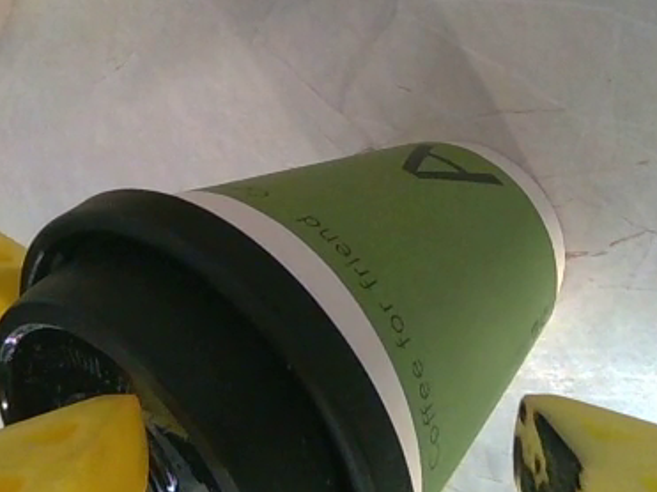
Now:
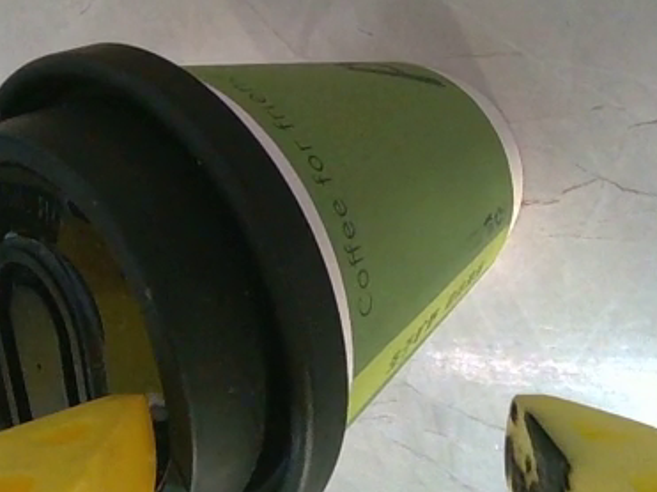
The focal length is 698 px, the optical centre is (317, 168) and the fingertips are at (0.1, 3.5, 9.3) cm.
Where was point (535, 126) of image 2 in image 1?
[580, 180]
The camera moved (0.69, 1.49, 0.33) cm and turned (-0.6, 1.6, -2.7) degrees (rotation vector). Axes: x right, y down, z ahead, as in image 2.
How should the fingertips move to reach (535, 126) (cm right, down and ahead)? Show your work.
Match in image 1: (580, 180)
Lens distortion: small
With the camera's turn undone = (580, 180) rotated by (0.6, -1.6, 2.7) degrees = (557, 184)
Parallax in y = 184 - 126 = 58 px
Pixels from centre = 184 - 168 = 16 px
Depth = (focal length * move down - pixels from centre * move ahead) / parallax = (698 * 1.49 - 16 * 0.33) / 58 = (1040.02 - 5.28) / 58 = 1034.74 / 58 = 17.8 cm
Right of the camera = (x - centre x) * depth / focal length = (535 - 317) * 17.8 / 698 = 5.6 cm
Down from the camera = (y - centre y) * depth / focal length = (126 - 168) * 17.8 / 698 = -1.1 cm
From the fingertips = (right, down, depth) - fingertips = (5.6, -1.1, 17.8) - (0.1, 3.5, 9.3) = (5.5, -4.6, 8.5) cm
Would the fingertips close on that exact spot? no
